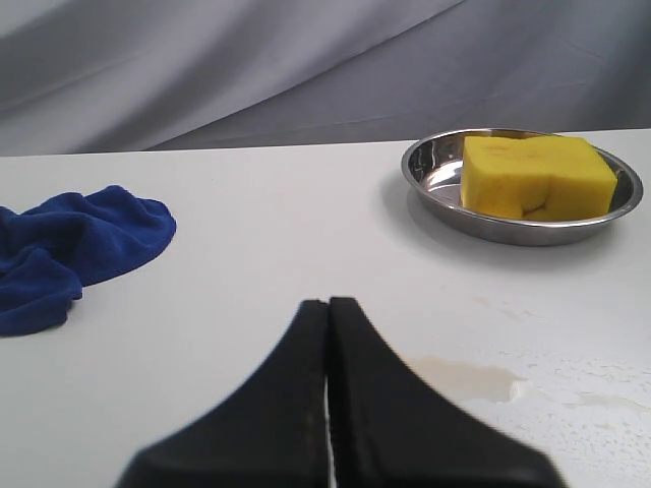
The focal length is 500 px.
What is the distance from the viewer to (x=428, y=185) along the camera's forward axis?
58.0 cm

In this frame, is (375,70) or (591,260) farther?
(375,70)

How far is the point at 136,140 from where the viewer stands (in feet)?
3.686

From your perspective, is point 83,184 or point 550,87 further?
point 550,87

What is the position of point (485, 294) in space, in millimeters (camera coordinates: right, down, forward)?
(133, 60, 412)

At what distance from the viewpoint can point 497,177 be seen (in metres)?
0.457

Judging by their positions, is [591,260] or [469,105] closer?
[591,260]

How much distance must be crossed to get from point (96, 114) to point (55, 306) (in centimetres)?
80.7

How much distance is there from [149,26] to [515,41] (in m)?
0.755

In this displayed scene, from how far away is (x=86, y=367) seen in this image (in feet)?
1.174

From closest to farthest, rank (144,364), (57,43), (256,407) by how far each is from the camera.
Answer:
(256,407), (144,364), (57,43)

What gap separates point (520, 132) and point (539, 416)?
388mm

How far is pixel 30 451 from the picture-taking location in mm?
302

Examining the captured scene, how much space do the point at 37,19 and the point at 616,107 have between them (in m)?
1.253

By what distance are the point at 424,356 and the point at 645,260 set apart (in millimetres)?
236

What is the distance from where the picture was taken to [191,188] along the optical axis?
0.589 meters

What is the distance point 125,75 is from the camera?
104.7 centimetres

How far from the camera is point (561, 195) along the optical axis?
45.6 cm

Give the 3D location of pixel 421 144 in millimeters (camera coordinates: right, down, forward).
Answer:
(115, -90, 589)

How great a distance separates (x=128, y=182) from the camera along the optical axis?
0.607m

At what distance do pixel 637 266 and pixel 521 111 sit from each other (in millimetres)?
796

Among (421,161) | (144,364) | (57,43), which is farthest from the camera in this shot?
(57,43)

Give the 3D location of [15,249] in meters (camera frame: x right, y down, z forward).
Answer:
(-0.267, 0.025, 0.439)
